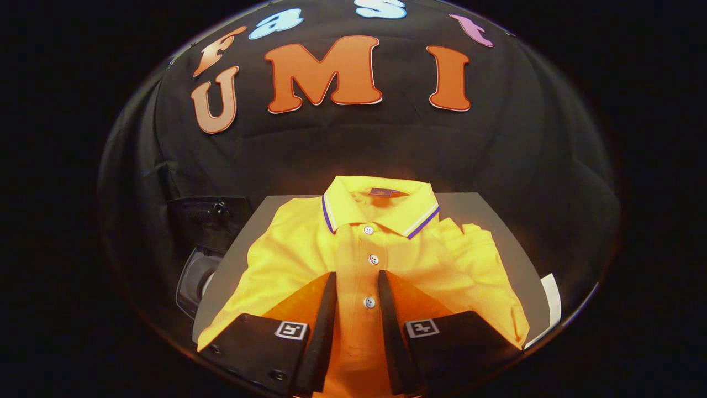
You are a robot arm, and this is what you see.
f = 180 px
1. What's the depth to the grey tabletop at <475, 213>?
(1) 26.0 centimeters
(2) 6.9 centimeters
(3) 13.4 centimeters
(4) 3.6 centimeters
(1)
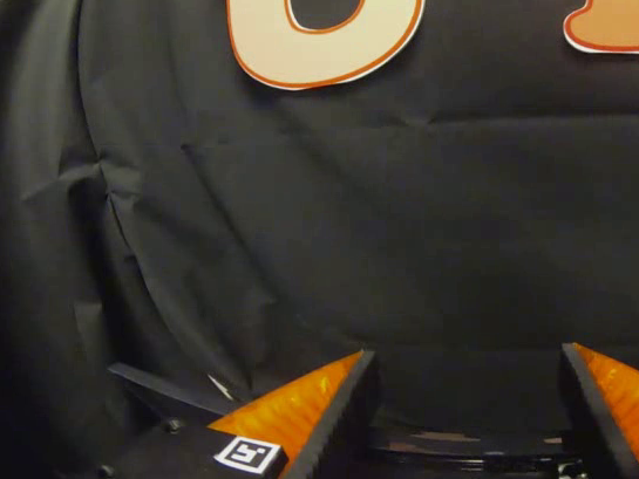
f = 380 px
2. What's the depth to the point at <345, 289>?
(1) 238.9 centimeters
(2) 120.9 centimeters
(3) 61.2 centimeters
(3)
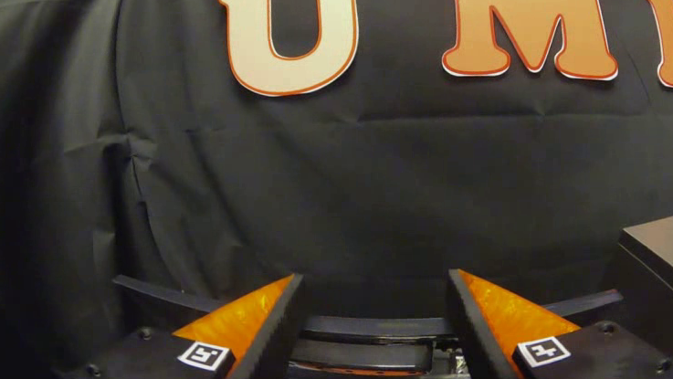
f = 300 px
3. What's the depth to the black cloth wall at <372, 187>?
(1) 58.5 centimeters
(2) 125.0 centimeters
(1)
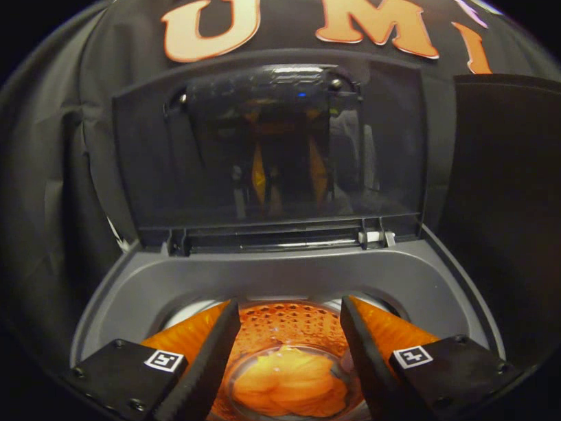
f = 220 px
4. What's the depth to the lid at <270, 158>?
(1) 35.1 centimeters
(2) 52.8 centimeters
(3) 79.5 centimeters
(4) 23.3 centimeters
(4)
